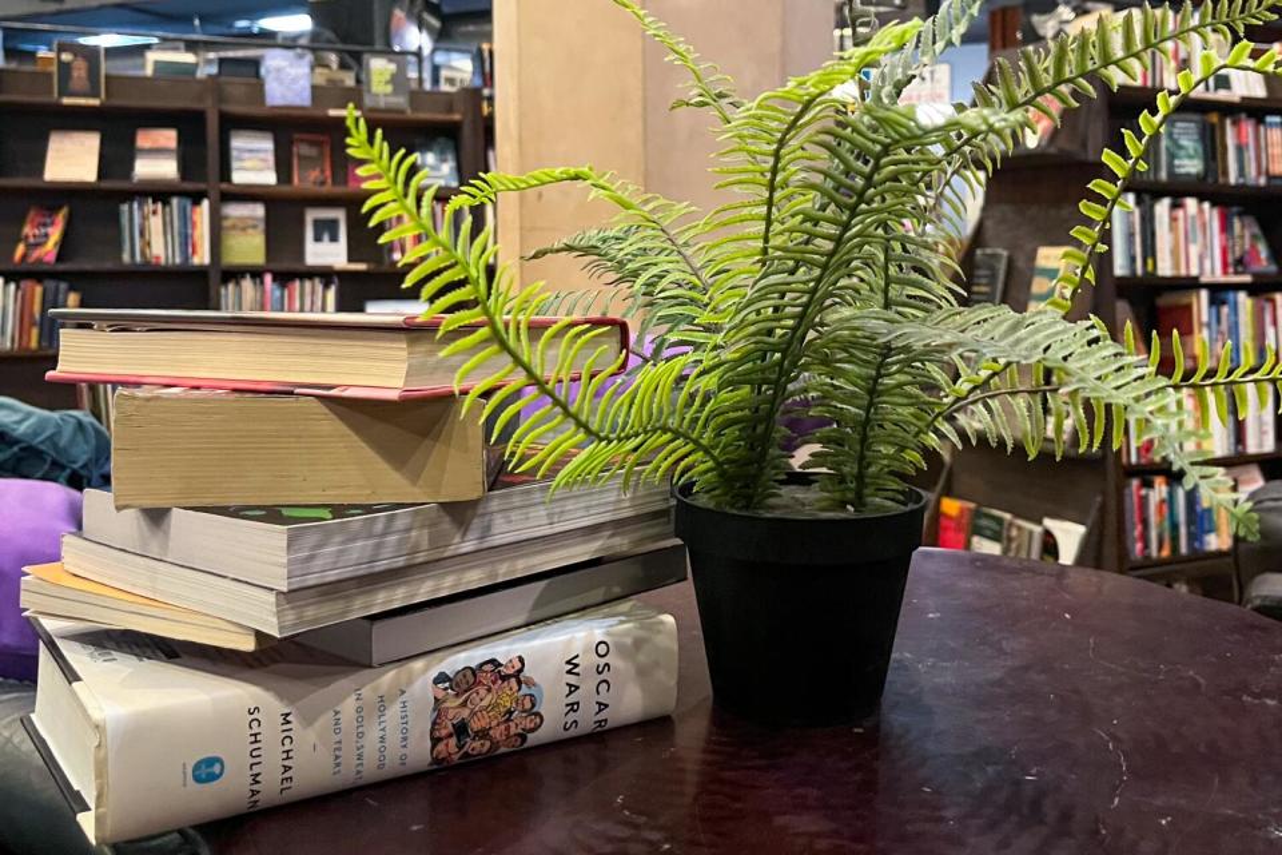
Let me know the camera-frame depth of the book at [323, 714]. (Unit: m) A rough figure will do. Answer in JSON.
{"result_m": 0.64}
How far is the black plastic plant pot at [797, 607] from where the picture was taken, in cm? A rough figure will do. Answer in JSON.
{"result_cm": 68}
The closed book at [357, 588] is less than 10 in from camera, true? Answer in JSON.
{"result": false}
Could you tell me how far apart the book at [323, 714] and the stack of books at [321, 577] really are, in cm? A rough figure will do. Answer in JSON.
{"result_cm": 5}
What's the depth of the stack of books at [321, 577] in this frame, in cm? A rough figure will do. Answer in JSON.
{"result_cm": 63}
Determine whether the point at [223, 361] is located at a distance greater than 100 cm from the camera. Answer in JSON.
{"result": false}
